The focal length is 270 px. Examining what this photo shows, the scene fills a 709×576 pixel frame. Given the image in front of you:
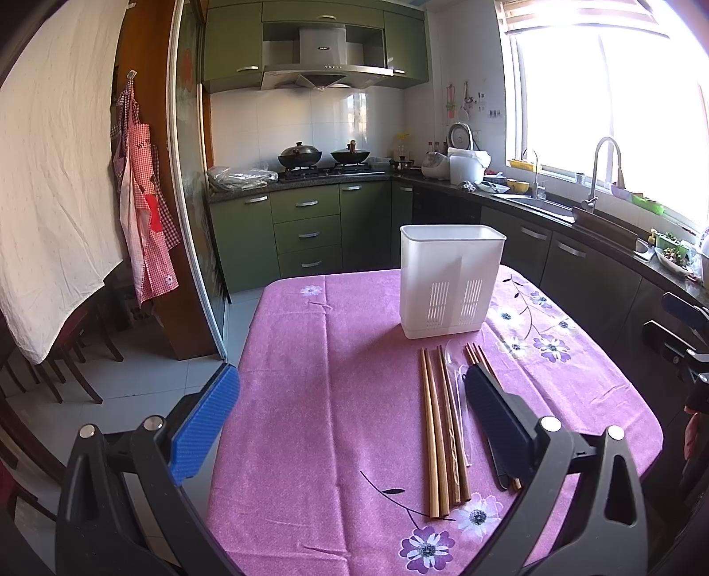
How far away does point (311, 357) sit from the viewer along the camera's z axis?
376mm

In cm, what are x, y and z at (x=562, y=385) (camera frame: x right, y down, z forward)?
(29.7, 13.4, 28.2)

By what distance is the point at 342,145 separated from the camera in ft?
6.99

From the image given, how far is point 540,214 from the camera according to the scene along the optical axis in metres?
0.84

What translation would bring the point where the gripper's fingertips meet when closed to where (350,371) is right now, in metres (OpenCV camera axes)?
(-0.001, 0.073, 0.220)

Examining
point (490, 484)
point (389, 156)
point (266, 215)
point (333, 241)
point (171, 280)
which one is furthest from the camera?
point (389, 156)

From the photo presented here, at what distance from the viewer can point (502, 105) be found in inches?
50.77

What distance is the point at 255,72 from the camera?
1.31 meters

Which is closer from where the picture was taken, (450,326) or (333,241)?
(450,326)

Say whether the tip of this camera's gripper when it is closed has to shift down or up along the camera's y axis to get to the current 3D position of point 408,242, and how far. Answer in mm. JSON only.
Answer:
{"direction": "up", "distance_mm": 95}

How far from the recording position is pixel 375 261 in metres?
2.16

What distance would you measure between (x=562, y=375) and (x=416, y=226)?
317 millimetres

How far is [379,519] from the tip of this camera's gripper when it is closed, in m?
0.18

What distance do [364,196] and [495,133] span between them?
41.73 inches

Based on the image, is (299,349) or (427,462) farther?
(299,349)

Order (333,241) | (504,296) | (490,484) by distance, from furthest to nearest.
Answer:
(333,241) > (504,296) > (490,484)

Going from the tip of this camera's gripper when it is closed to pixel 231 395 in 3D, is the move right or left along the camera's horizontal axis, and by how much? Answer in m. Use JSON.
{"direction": "left", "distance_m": 0.051}

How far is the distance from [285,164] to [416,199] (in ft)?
3.20

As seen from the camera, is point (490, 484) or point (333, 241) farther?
point (333, 241)

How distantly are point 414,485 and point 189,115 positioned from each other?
5.933ft

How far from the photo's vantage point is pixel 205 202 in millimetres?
1540

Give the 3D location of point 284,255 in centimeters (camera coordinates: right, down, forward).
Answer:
(-47.2, -25.0, 186.9)

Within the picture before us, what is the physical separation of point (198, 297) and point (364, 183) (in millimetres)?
1310

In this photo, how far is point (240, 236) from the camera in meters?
1.69

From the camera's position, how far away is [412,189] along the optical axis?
164.5 cm

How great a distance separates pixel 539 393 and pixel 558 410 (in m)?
0.04

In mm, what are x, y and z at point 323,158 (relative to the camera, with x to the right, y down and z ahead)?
(-235, -1120, 2115)
